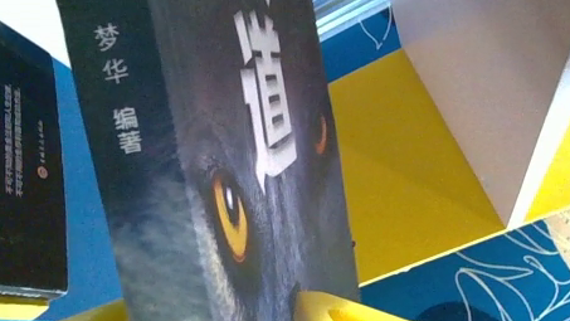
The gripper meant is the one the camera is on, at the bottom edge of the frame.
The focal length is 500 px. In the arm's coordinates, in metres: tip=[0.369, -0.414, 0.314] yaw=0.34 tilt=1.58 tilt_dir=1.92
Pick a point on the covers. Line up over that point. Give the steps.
Covers: at (222, 83)
Where the gripper would land: (230, 317)
Gap right in the image ≈ -0.038 m
Gap up in the image ≈ 0.010 m
Image right, in the arm's axes = (cos(yaw), sin(yaw)) = (cos(0.34), sin(0.34)) = (0.943, 0.333)
Image up, in the arm's axes = (-sin(yaw), cos(yaw)) = (-0.333, 0.943)
Move = gap right × image right + gap up × image up = -0.038 × (0.943, 0.333) + 0.010 × (-0.333, 0.943) = (-0.039, -0.003) m
New position = tip + move = (0.369, -0.414) + (-0.039, -0.003) = (0.330, -0.417) m
Length of the move = √((-0.039)² + (-0.003)²) = 0.039 m
Lined up before moving (within 0.02 m)? 0.039 ≥ 0.02, so no
